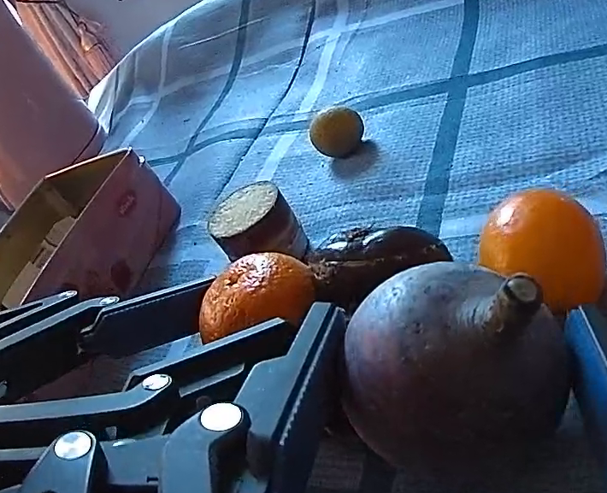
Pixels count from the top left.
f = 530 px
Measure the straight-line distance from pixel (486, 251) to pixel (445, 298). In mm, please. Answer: 44 mm
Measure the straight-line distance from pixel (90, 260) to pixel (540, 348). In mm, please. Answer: 235 mm
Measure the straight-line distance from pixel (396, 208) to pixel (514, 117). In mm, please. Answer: 67 mm
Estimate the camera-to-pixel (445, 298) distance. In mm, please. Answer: 100 mm
